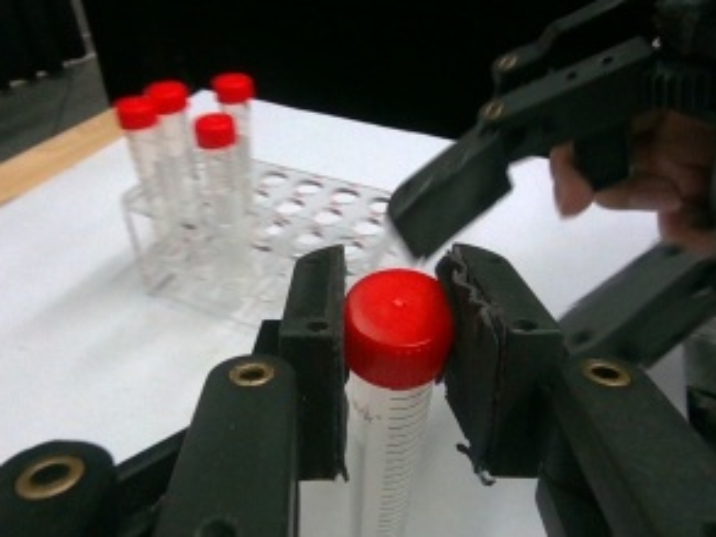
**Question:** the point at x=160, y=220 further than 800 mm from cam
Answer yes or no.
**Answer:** no

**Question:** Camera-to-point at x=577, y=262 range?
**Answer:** 383 mm

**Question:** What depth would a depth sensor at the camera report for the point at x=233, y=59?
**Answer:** 1233 mm

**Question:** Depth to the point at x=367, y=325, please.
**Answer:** 82 mm

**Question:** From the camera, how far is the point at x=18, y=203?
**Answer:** 423 mm

